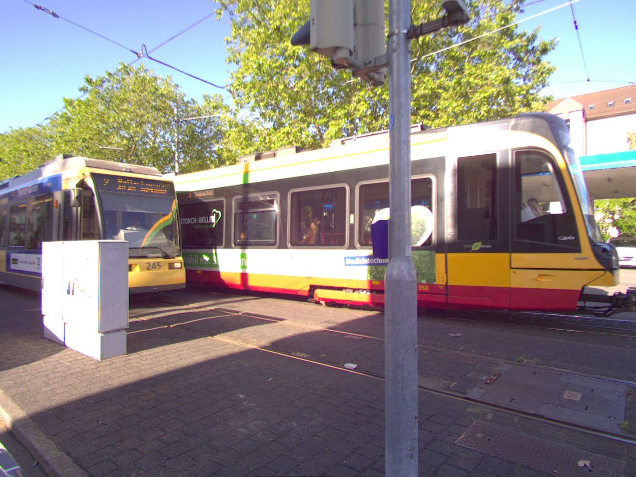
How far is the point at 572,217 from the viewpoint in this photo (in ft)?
19.5

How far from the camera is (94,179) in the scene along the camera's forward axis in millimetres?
8482

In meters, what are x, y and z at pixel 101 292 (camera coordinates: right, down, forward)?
(-2.53, 0.61, 4.49)

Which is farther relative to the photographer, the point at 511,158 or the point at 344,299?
the point at 344,299

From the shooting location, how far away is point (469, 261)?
6498mm

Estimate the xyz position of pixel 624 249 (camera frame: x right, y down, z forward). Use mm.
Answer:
(4158, 141, 5665)

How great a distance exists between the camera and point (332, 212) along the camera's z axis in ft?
35.9

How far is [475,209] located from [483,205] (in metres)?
0.15

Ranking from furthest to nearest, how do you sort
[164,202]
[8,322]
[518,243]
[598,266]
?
[164,202] → [8,322] → [518,243] → [598,266]

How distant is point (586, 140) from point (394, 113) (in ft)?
17.2

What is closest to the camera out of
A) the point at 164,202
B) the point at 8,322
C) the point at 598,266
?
the point at 598,266

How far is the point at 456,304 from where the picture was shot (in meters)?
6.65

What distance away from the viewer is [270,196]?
891 centimetres

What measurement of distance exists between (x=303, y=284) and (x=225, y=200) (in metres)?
3.09

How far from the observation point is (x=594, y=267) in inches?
227

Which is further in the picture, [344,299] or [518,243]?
[344,299]

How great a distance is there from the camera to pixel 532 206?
8.22 meters

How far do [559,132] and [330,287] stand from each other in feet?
15.0

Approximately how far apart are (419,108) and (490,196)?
4.88m

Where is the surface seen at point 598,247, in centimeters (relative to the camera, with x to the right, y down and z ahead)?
(388, 11, 575)

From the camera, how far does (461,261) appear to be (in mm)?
6590

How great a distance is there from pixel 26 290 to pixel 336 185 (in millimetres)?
9421

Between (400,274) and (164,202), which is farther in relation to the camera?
(164,202)
